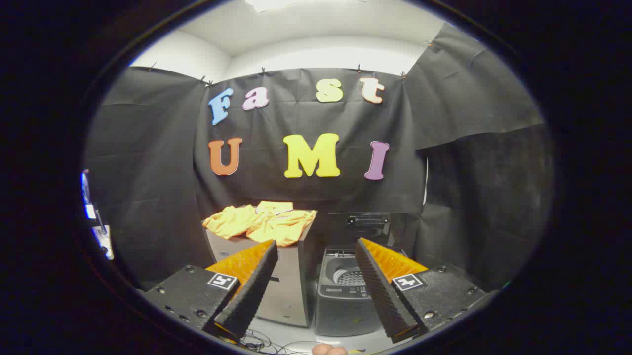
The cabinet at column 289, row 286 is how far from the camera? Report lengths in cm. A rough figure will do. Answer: 44
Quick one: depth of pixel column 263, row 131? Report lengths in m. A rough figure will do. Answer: 0.99
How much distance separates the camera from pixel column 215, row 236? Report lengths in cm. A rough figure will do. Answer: 44
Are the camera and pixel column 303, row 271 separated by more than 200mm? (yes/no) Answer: Yes
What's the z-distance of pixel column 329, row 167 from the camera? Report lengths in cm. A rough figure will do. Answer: 101
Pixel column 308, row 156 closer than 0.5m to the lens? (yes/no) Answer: No
